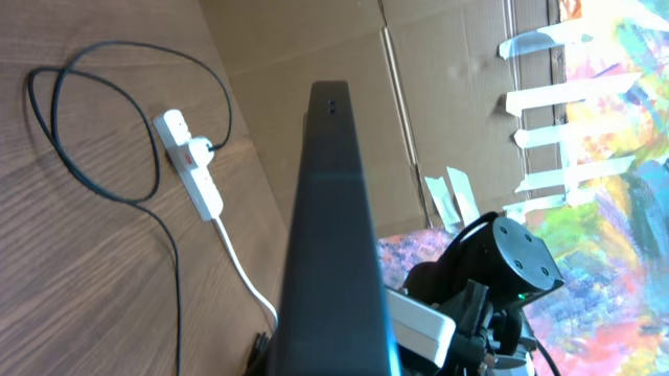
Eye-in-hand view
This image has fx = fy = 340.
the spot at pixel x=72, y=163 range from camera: 0.40 m
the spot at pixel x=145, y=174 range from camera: 0.52 m
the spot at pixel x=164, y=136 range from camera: 0.58 m
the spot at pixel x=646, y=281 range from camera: 1.12 m
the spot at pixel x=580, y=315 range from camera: 1.20 m
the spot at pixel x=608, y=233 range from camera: 1.07 m
